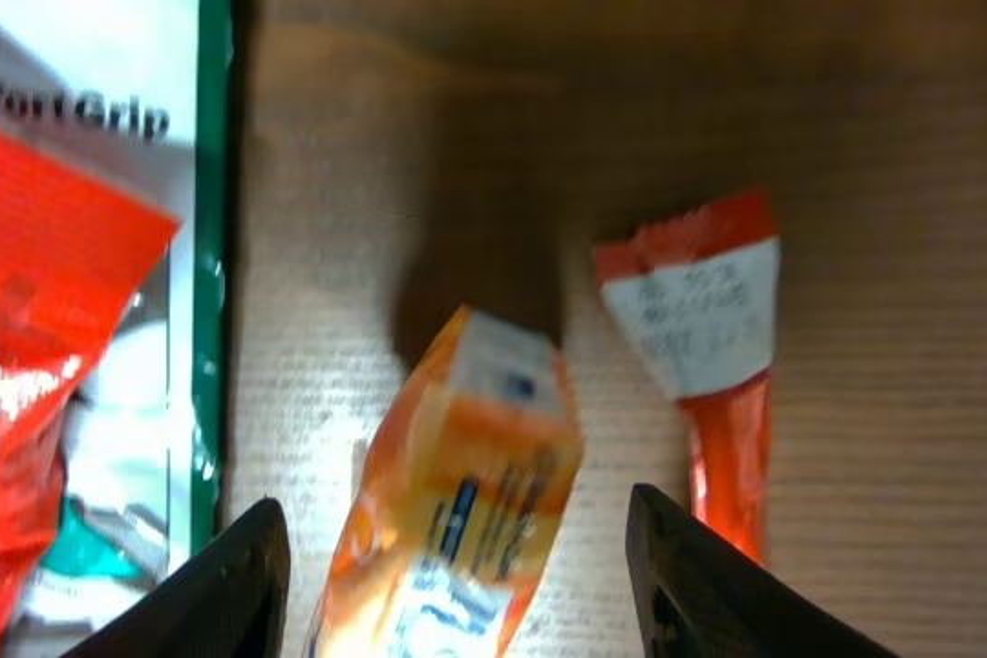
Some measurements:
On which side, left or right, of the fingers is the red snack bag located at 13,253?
The answer is left.
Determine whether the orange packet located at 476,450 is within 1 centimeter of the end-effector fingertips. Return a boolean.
false
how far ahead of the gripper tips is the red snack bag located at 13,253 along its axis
0.017 meters along the approach axis.
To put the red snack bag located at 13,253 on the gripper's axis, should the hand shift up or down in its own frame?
It's up.
